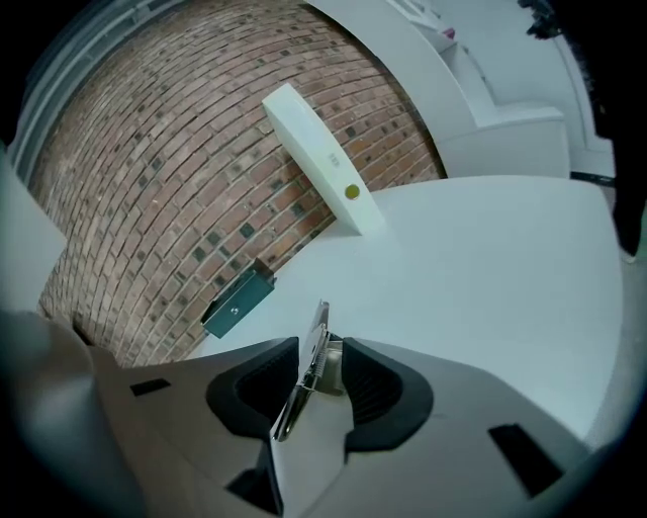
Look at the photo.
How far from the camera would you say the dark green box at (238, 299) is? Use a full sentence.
Judging by eye, the dark green box at (238, 299) is 382 millimeters from the camera.

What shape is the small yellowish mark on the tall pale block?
The mark is round.

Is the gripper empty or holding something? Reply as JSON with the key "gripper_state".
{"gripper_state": "holding something"}

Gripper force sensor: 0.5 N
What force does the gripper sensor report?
The gripper force sensor reports 0.5 N.

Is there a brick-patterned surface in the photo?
Yes, there is.

